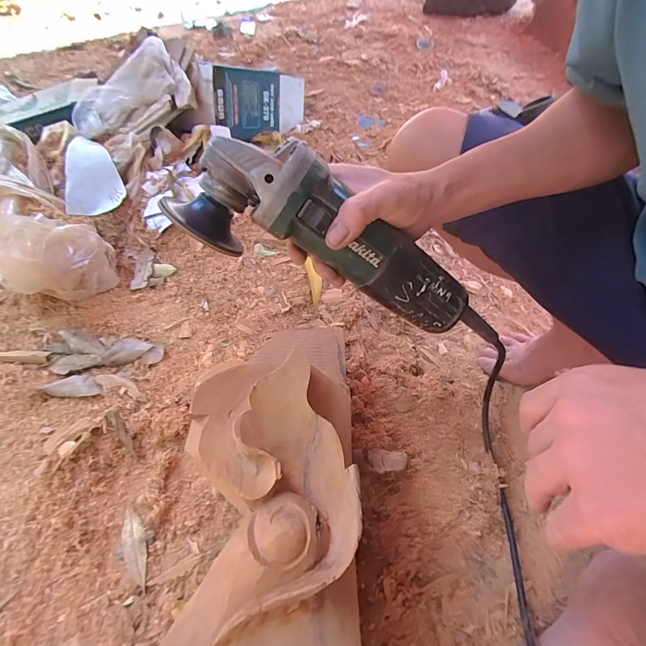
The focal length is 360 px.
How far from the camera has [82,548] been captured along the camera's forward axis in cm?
44.0

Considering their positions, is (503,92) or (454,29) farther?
(454,29)

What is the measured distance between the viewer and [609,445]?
168mm

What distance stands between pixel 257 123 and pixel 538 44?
1.05 m

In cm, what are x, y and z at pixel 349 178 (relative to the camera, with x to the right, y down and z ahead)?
(2.3, -12.4, 31.4)

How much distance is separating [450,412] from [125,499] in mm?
472

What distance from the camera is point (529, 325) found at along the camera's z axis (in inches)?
26.19

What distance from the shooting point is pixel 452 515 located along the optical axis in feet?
1.56

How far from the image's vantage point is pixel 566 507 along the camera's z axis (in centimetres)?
18.8

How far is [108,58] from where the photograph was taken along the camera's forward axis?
1181mm

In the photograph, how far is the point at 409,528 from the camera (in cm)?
46.5

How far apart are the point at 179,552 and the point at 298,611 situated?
240 millimetres

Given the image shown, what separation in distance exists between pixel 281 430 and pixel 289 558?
0.11m

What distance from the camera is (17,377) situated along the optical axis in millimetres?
562

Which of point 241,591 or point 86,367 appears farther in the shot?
point 86,367

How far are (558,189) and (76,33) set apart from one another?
1878 millimetres

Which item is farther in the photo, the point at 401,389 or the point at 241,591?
the point at 401,389

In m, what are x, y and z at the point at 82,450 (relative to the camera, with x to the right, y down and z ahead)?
(-0.327, 0.174, 0.492)

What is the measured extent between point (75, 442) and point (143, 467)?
0.311 feet

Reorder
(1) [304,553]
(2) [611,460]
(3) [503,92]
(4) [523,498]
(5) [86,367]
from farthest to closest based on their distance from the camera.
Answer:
(3) [503,92]
(5) [86,367]
(4) [523,498]
(1) [304,553]
(2) [611,460]

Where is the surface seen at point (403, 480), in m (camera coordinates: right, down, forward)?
(0.109, 0.213, 0.490)

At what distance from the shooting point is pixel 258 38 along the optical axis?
127.2 cm

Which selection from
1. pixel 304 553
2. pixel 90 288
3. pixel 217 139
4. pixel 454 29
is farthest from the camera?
pixel 454 29
